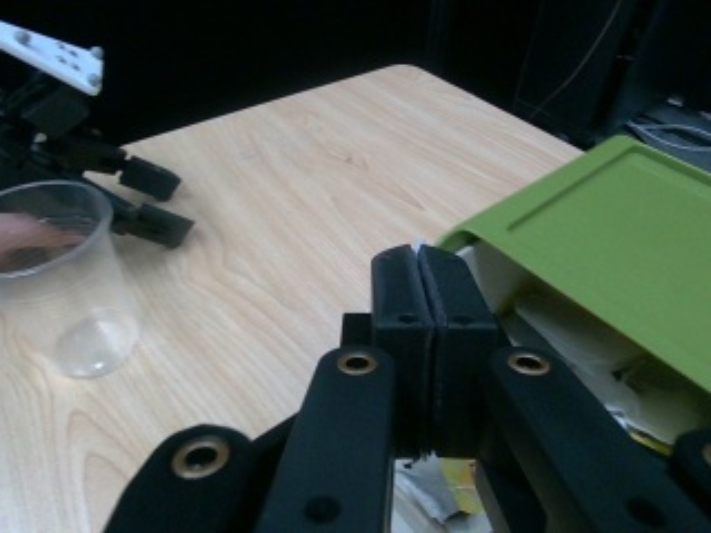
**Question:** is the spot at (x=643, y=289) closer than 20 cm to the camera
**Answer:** Yes

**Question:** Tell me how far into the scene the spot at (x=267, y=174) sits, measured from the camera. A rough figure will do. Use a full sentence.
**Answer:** The depth of the spot at (x=267, y=174) is 43 cm.

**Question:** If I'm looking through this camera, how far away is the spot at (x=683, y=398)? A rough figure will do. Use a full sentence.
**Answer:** Looking through the camera, the spot at (x=683, y=398) is about 20 cm away.

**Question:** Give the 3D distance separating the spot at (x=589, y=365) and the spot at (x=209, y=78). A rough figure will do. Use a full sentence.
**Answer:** The spot at (x=589, y=365) and the spot at (x=209, y=78) sit about 122 cm from each other.

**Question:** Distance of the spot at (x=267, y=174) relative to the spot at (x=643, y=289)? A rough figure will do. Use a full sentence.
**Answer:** The Euclidean distance from the spot at (x=643, y=289) to the spot at (x=267, y=174) measures 33 cm.

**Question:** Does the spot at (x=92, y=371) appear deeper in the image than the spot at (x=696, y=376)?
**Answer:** Yes

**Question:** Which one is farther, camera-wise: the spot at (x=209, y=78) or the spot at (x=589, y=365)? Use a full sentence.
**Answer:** Of the spot at (x=209, y=78) and the spot at (x=589, y=365), the more distant from the viewpoint is the spot at (x=209, y=78).

